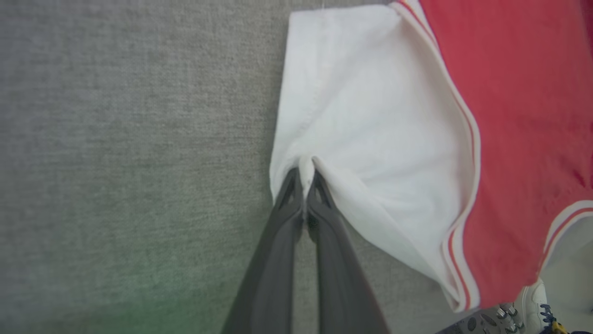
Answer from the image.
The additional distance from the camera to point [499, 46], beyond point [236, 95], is 5.4 cm.
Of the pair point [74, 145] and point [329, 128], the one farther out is point [329, 128].
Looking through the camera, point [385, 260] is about 11.9 cm away.
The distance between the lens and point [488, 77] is 14.0 cm.
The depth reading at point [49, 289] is 7.2 cm.
